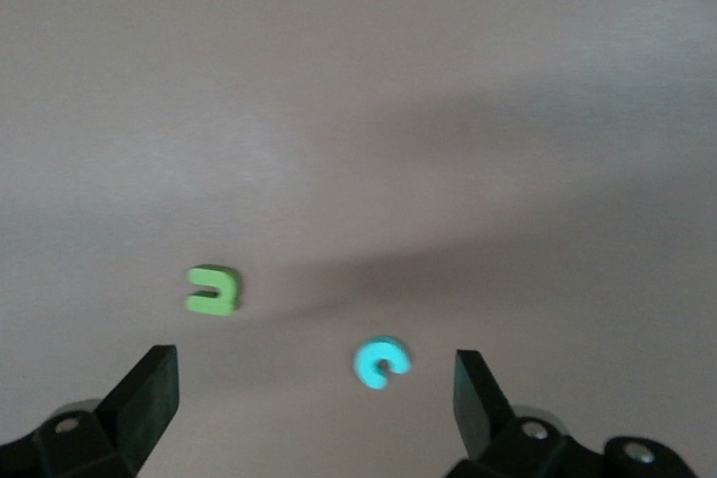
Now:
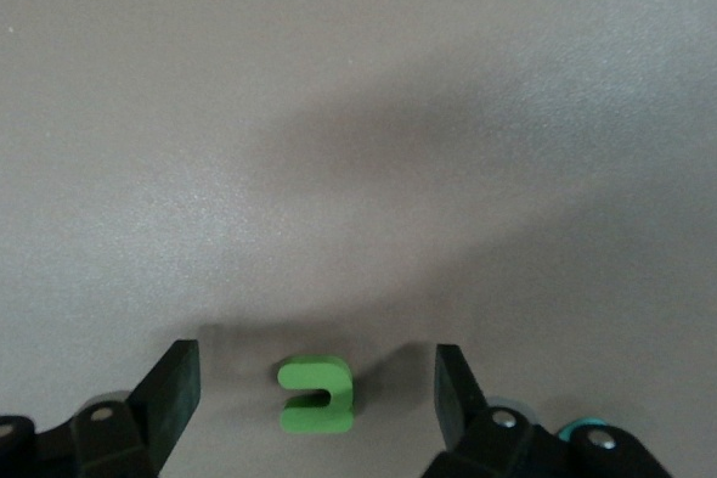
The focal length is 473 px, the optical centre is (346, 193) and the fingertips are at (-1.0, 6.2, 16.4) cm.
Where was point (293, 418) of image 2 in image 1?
[196, 302]
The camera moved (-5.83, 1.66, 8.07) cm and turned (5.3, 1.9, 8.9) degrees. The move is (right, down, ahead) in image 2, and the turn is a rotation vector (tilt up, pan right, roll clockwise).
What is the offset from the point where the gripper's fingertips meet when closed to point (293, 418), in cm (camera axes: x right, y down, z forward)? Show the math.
In image 1: (196, 302)
Lens distortion: small
Corrected for the turn = (196, 302) rotated by (-5.3, -1.9, -8.9) degrees = (197, 375)
Disparity in x = 197 − 293 = -96 px
Pixels from centre = 197 − 346 = -149 px
Depth = (focal length × move right − pixels from centre × move ahead) ÷ disparity = (473 × (-5.83) − (-149) × 8.07) ÷ (-96) = (-2757.59 − (-1202.43)) ÷ (-96) = -1555.16 ÷ (-96) = 16.2 cm
Right of the camera = (x − centre x) × depth ÷ focal length = (293 − 346) × 16.2 ÷ 473 = -1.8 cm
Down from the camera = (y − centre y) × depth ÷ focal length = (418 − 193) × 16.2 ÷ 473 = 7.7 cm
Offset = (right, down, depth) − fingertips = (-1.8, 7.7, 16.2) − (-1.0, 6.2, 16.4) = (-0.8, 1.5, -0.2) cm
Is that point where the fingertips would close? maybe
